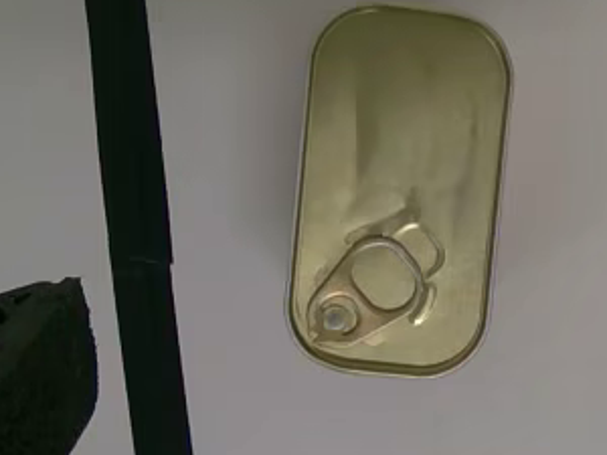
Query: Give me the depth of the tin at 403,126.
Result: 21.7 centimetres
Query: Estimate depth: the strip at 134,150.
Result: 26.9 centimetres
Query: Where along the depth axis is point 405,215, counting from the camera?
Result: 21.8 centimetres
Query: Find the depth of point 425,229.
Result: 21.8 centimetres
Query: Between point 460,253 and point 88,257, which is at greater depth?
Result: point 88,257
Query: Would you say point 31,405 or point 431,110 is farther from the camera?
Result: point 431,110
Query: distance from camera to point 203,148?
Result: 26.8 centimetres
